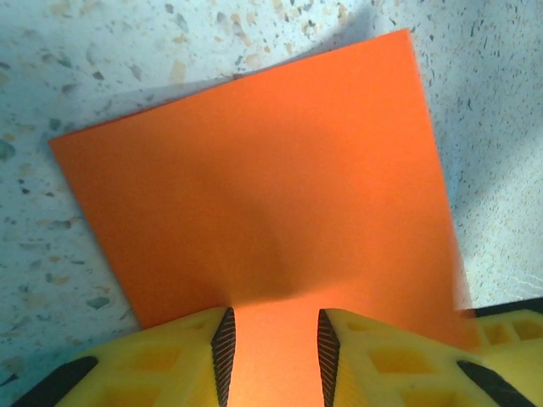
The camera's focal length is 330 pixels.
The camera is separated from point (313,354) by 11.3 centimetres.
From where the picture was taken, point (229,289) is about 8.9 centimetres away.
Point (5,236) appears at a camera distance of 5.8 centimetres.
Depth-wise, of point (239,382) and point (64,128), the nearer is point (64,128).
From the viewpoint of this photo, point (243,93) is 7.8 centimetres away.
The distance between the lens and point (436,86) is 13.6 centimetres.
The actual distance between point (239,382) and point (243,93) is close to 8.4 centimetres.
